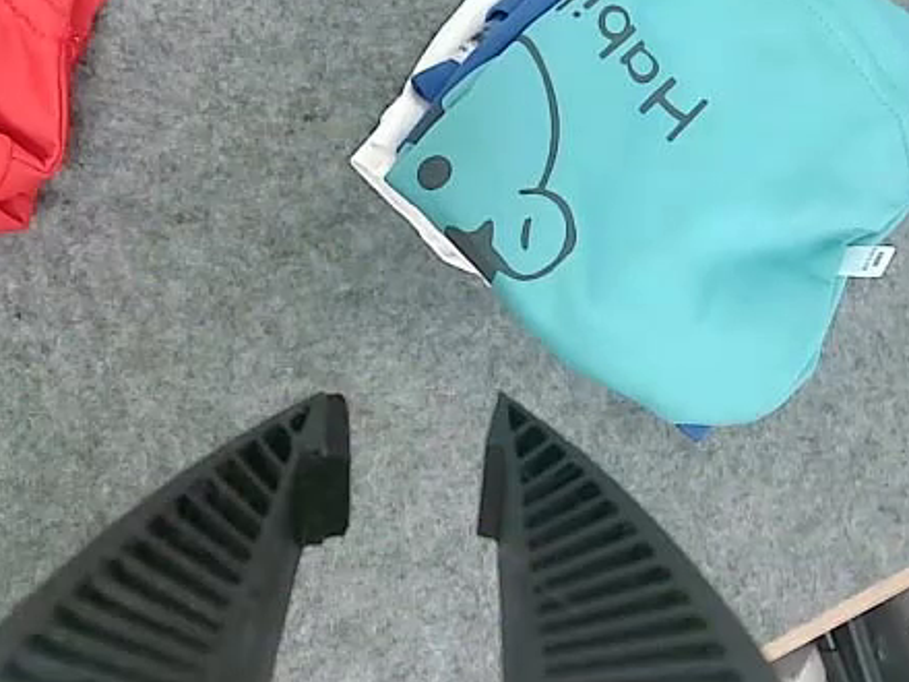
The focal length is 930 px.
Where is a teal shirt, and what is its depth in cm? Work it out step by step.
Pixel: (726, 209)
Edges: (531, 25), (837, 264)
Size in the image = sqrt((837 - 531)**2 + (264 - 25)**2) = 388 px
True size ~ 13.0 cm
Distance = focal length * true size / size in the image = 930 * 13.0 / 388 = 31.2 cm
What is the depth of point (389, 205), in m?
0.321
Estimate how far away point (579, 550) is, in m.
0.102
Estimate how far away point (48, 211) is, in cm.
28.7
